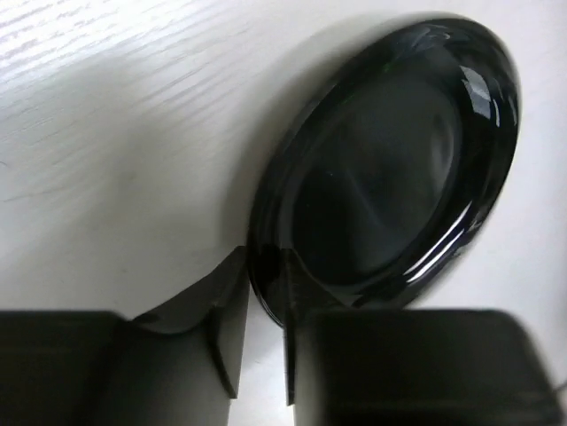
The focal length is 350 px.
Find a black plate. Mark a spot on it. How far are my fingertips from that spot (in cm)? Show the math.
Where the fingertips would meet: pixel (264, 255), depth: about 14.9 cm
Black plate: pixel (383, 181), depth: about 16.9 cm
Forward = object depth - fingertip depth = 16.9 - 14.9 = 2.0 cm
Right of the fingertips: about 5.7 cm
Down from the fingertips: about -3.4 cm
Total distance = sqrt(forward^2 + right^2 + down^2) = sqrt(2.0^2 + 5.7^2 + (-3.4)^2) = 6.9 cm
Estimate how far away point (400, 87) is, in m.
0.152
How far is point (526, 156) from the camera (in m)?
0.219
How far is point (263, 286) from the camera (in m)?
0.156
